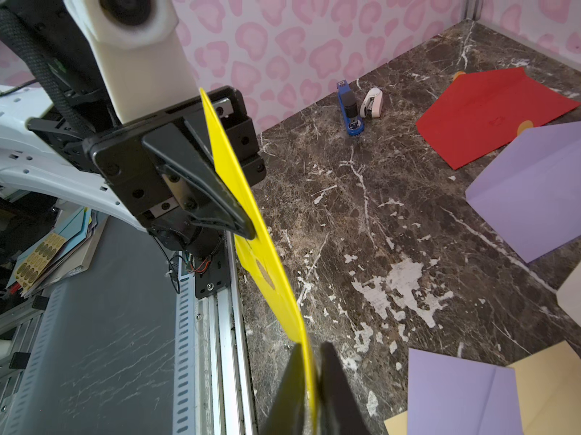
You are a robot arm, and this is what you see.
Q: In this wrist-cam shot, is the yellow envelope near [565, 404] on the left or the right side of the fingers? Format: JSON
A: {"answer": "right"}
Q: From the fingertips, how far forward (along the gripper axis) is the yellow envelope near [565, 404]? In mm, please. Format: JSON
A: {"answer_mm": 84}
